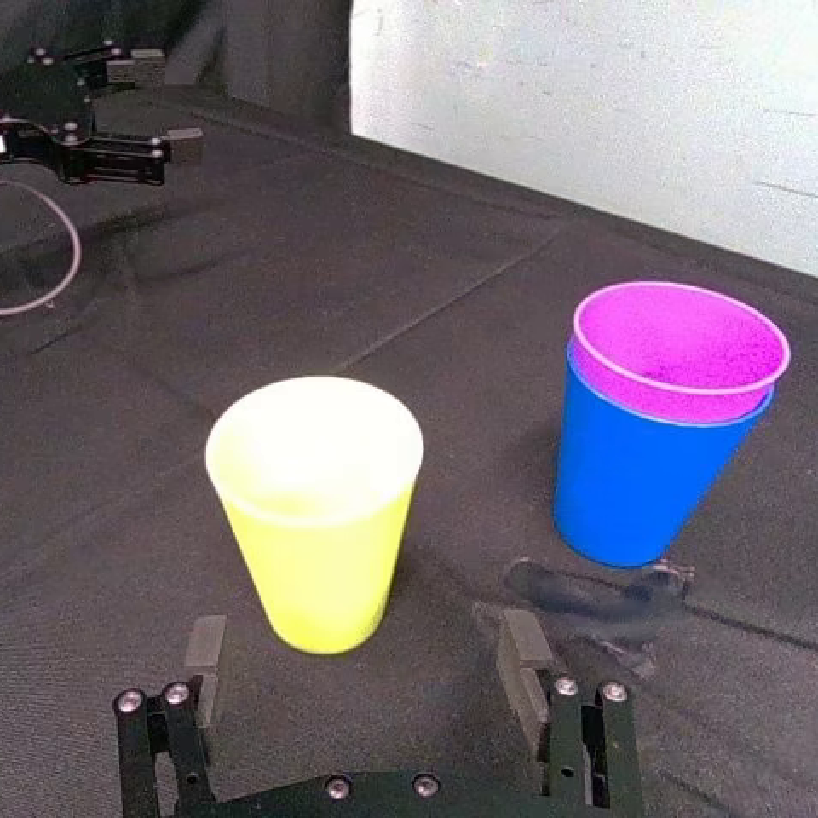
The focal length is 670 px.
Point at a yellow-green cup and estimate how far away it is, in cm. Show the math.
Position in the image: (312, 459)
Edge pixels: (272, 623), (332, 377)
Size in the image = sqrt((332 - 272)^2 + (623 - 377)^2) = 253 px
True size ≈ 8.7 cm
Depth = focal length * true size / size in the image = 670 * 8.7 / 253 = 23.0 cm
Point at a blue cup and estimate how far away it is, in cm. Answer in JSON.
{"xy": [634, 472], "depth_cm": 21.9}
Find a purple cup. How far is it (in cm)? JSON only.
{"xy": [680, 353], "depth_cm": 24.7}
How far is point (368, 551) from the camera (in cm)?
19.2
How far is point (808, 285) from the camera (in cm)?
40.6
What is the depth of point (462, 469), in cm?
30.3
